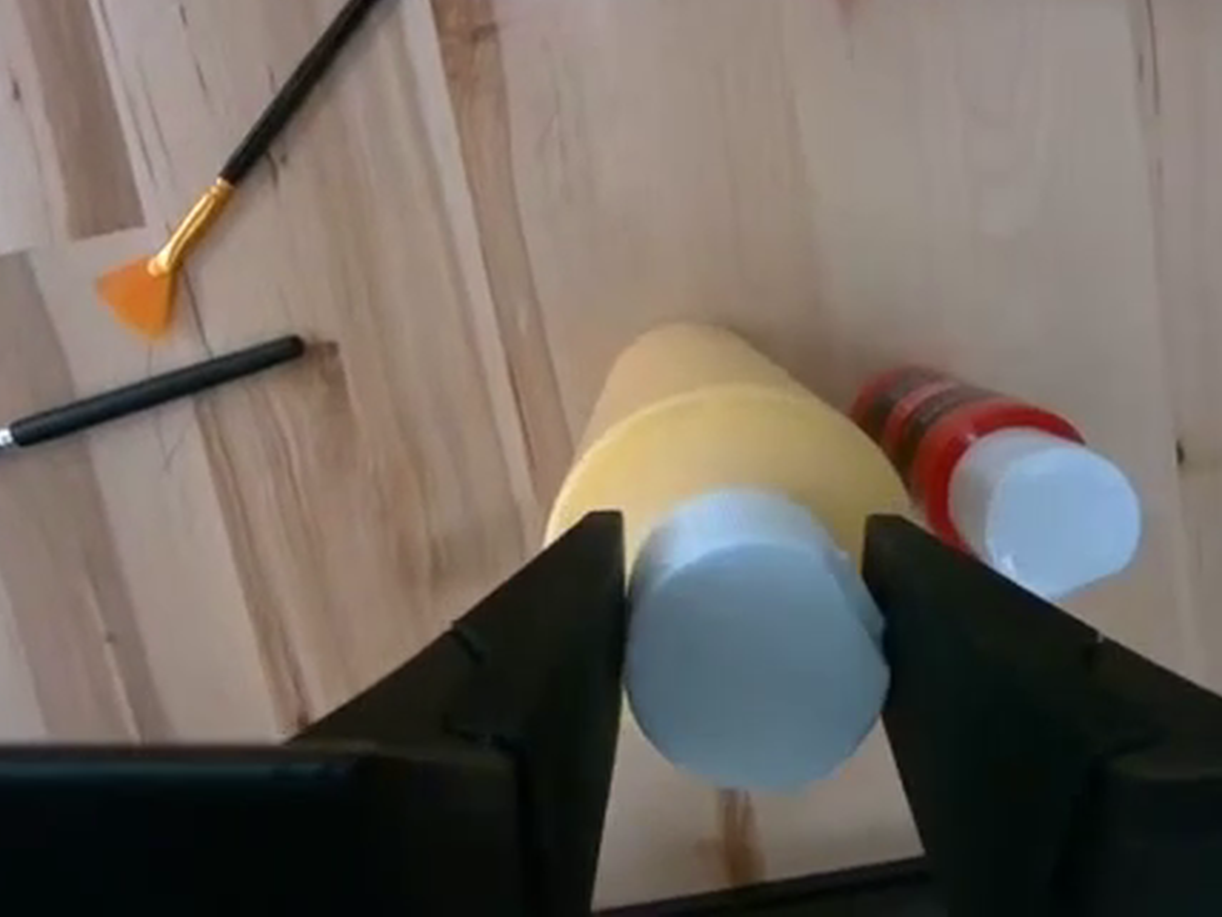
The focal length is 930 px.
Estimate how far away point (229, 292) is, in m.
0.249
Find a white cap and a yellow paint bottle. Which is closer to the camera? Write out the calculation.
White cap: at (755, 661), depth ≈ 9.5 cm
Yellow paint bottle: at (729, 464), depth ≈ 12.2 cm
Comparison: 9.5 < 12.2
Answer: white cap
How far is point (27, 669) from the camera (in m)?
0.263
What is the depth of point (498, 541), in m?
0.259
